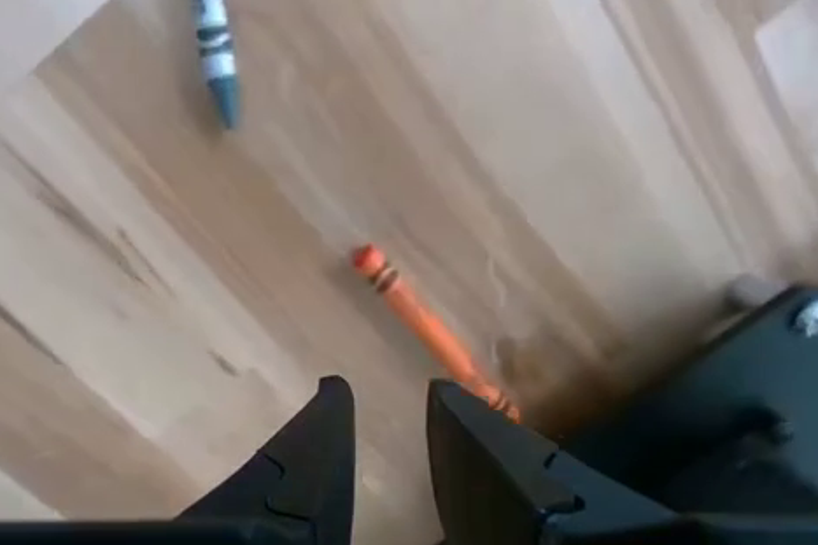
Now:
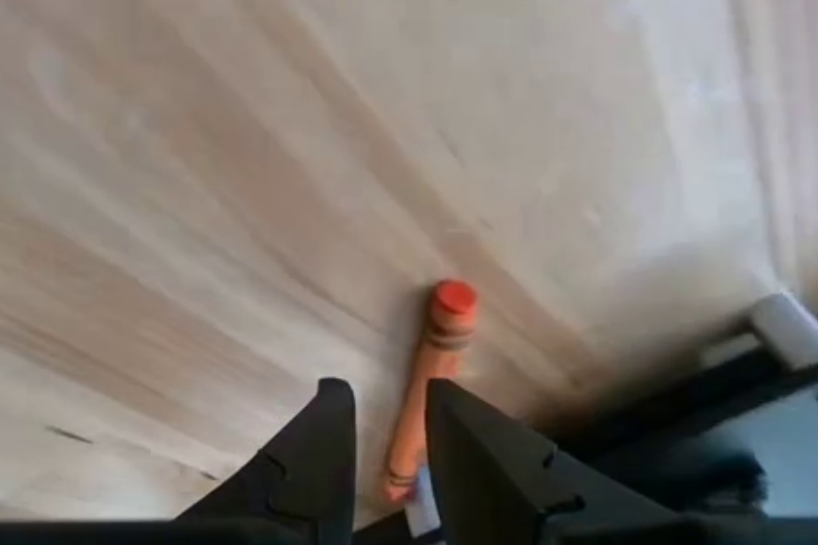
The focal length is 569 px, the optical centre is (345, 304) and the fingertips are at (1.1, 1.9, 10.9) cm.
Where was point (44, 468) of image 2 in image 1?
[196, 404]
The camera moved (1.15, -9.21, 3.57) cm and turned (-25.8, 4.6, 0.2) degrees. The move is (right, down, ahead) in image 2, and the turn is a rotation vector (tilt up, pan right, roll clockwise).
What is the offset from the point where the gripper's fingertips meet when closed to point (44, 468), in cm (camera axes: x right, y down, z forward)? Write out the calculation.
In image 1: (196, 404)
Lens distortion: small
Without the rotation = (196, 404) rotated by (25.8, -4.6, -0.2) degrees = (141, 142)
Disparity in y = 142 − 468 = -326 px
Pixels from centre = 142 − 304 = -162 px
Depth = (focal length × move down − pixels from centre × move ahead) / disparity = (569 × (-9.21) − (-162) × 3.57) / (-326) = (-5240.49 − (-578.34)) / (-326) = -4662.15 / (-326) = 14.3 cm
Right of the camera ≈ -7.7 cm
Down from the camera ≈ 4.2 cm
Offset = (right, down, depth) − fingertips = (-7.7, 4.2, 14.3) − (1.1, 1.9, 10.9) = (-8.8, 2.3, 3.4) cm
Between the fingers? no
